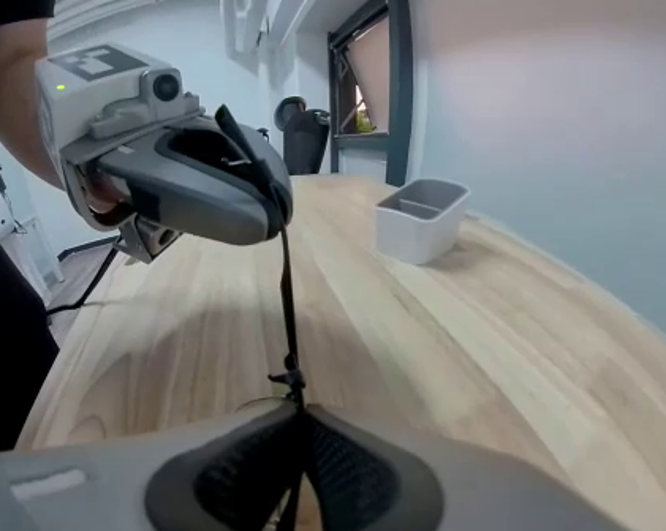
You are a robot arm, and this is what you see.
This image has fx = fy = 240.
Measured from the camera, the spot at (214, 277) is 26.2 cm away.
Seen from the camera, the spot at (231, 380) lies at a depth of 14.4 cm.
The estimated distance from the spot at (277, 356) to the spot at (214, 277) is 15.0 cm.
